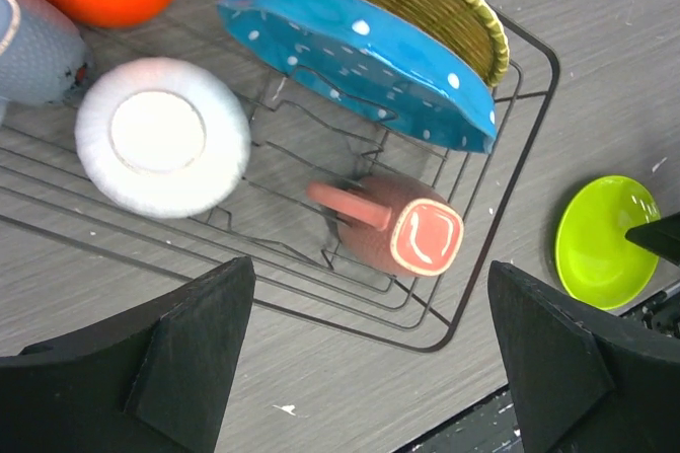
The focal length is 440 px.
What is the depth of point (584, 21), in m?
0.466
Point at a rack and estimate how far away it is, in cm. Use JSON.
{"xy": [315, 143], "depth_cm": 39.2}
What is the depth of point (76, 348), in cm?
7.0
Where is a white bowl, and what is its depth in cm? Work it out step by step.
Location: (163, 139)
Edges: (162, 58), (162, 218)
Size in the image = 218 - 58 = 160 px
Actual size ~ 10.8 cm
Depth = focal length * actual size / size in the image = 440 * 10.8 / 160 = 29.7 cm
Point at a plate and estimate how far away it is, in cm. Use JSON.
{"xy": [324, 36], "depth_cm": 20.3}
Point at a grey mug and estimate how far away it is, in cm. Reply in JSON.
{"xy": [17, 48], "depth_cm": 23.3}
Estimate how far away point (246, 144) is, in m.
0.322
